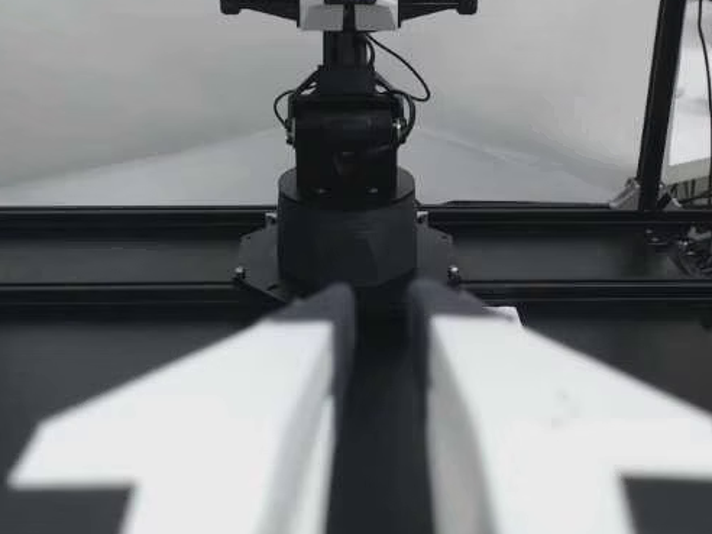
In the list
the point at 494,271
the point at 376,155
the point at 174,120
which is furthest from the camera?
the point at 174,120

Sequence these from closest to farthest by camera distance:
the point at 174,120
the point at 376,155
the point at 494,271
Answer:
the point at 376,155
the point at 494,271
the point at 174,120

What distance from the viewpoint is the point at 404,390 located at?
25.41 inches

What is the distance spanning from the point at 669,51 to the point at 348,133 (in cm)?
37.7

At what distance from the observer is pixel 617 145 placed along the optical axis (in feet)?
2.96

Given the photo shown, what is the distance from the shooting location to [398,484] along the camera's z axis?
0.56 metres

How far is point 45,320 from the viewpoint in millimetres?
731

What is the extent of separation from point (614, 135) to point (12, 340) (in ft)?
1.90

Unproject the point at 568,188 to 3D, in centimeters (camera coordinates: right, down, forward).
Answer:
(21.5, -8.0, 93.4)

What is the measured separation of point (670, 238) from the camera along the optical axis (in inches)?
33.06

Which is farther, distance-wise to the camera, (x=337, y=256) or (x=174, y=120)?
(x=174, y=120)

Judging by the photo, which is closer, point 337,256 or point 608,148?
point 337,256

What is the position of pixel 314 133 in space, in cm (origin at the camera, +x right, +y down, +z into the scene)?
(-2.7, -8.7, 60.3)

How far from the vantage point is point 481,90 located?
90.3cm

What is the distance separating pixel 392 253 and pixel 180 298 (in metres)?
0.19

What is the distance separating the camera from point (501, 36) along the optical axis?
872mm

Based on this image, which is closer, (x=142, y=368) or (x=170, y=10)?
(x=142, y=368)

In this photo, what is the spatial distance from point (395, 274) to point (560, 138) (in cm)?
32.0

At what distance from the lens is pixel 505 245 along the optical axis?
2.734 ft

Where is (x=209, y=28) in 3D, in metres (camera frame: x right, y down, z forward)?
(-0.140, -0.228, 0.877)

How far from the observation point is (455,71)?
0.90m

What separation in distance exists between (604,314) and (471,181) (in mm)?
273

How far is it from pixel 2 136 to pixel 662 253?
629mm
